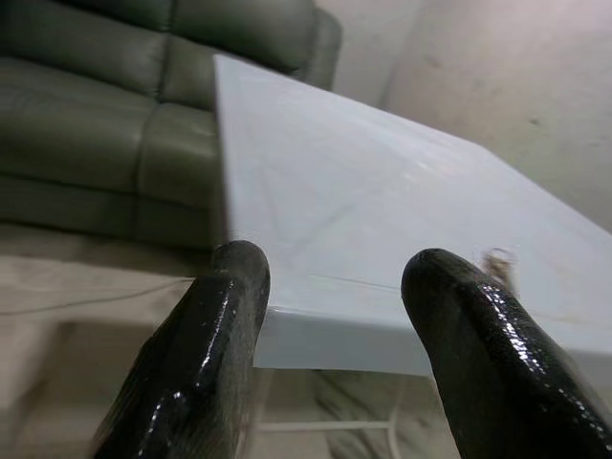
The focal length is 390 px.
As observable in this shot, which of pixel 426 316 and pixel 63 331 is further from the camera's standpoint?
pixel 63 331

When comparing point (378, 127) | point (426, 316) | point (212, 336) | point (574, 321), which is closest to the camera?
point (212, 336)

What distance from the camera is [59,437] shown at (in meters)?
0.804

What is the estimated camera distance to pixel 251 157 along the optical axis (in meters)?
0.378

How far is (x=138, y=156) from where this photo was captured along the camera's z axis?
1.015 m

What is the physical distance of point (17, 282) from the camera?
3.252 ft

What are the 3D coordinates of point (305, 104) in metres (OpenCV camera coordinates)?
(-0.006, -0.223, 0.683)

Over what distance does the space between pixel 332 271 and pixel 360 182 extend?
0.206 meters

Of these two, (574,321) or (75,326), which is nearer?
(574,321)

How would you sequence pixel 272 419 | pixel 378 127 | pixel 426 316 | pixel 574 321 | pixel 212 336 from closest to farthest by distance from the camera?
pixel 212 336, pixel 426 316, pixel 574 321, pixel 378 127, pixel 272 419

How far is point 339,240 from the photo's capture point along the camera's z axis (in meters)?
0.296

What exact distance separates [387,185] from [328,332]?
11.19 inches

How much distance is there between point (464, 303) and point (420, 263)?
0.024m

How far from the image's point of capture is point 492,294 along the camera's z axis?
7.3cm

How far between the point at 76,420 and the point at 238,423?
97.8cm

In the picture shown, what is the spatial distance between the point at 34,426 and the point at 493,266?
3.094 feet

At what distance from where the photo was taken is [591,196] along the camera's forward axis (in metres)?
0.966

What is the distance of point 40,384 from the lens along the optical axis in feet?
2.787

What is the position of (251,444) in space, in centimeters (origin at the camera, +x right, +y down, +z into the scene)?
(-13.0, 48.0, 86.9)

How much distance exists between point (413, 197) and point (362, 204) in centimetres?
10.7

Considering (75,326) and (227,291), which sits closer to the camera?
(227,291)

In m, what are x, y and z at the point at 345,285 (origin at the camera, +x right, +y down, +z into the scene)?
(0.023, 0.034, 0.244)

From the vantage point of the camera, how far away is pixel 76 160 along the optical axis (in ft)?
3.196
